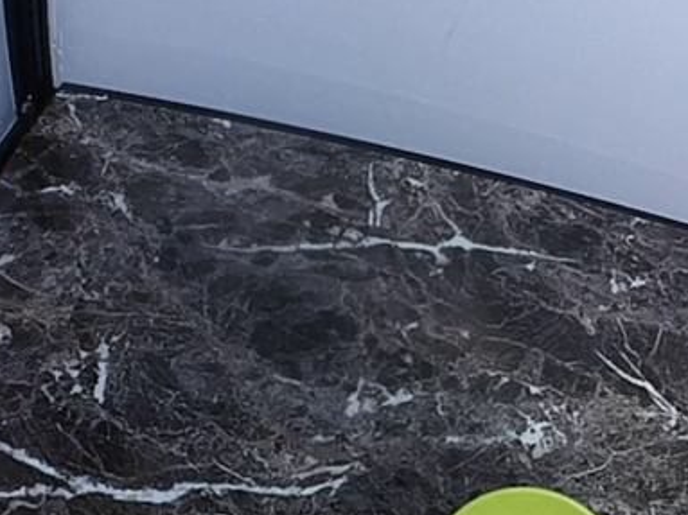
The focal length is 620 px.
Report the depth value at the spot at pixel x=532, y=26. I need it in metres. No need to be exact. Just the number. 0.45
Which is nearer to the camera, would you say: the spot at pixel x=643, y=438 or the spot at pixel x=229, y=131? spot at pixel x=643, y=438
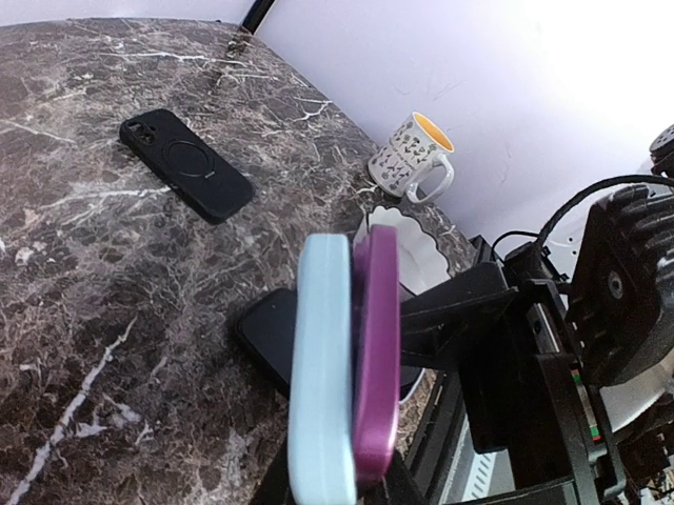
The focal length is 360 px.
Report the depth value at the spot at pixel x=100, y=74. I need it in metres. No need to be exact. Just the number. 0.34
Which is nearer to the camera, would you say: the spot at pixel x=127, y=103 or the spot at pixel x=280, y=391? spot at pixel x=280, y=391
